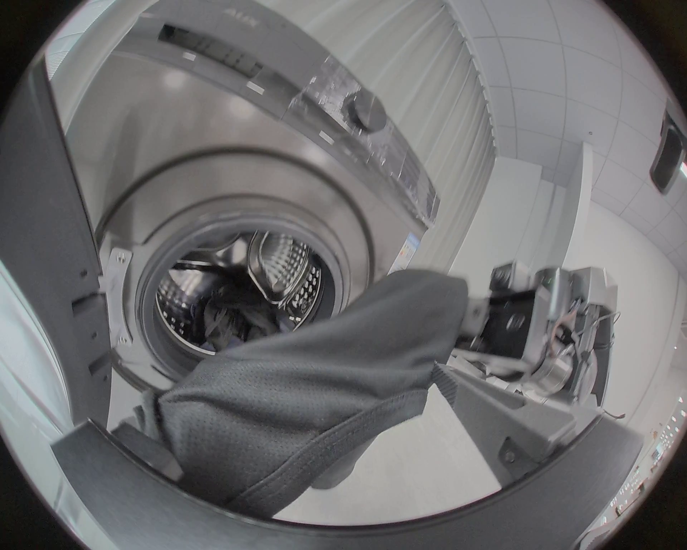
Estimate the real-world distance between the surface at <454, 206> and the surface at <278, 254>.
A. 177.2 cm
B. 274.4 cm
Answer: A.
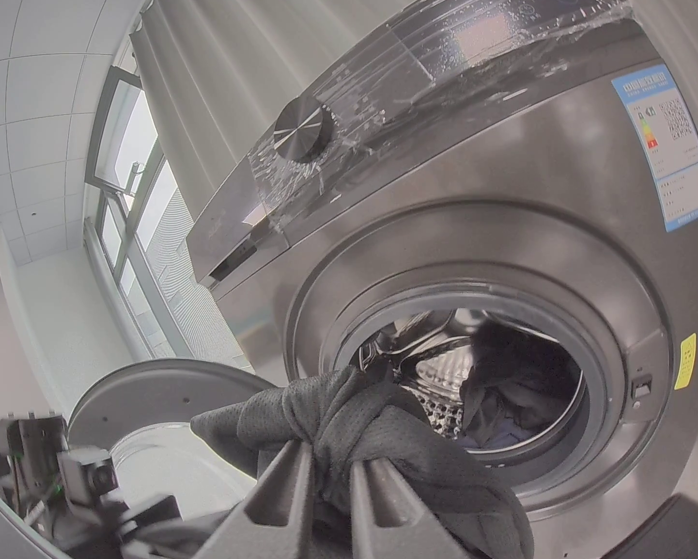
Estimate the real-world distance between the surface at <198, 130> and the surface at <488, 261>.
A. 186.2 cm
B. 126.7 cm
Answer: B.
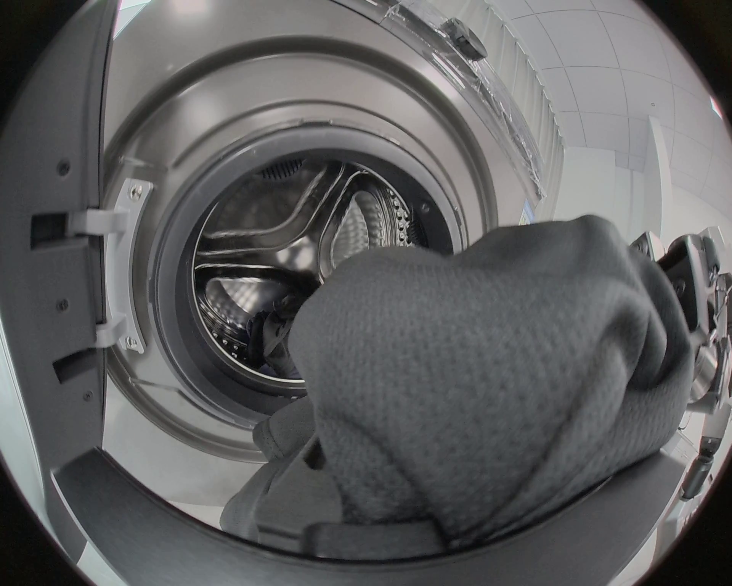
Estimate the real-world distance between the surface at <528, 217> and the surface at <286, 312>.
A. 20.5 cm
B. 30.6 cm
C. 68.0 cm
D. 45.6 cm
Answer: D.
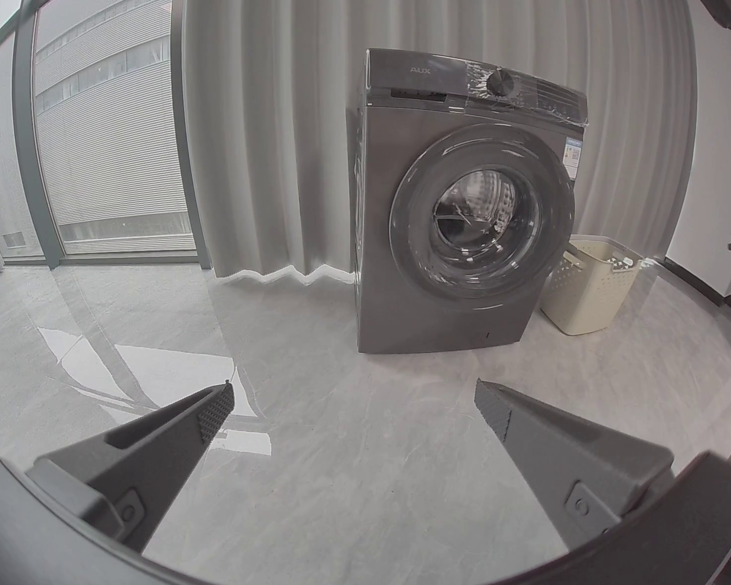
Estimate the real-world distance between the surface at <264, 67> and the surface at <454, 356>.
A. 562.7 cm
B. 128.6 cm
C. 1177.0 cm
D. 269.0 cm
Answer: B.
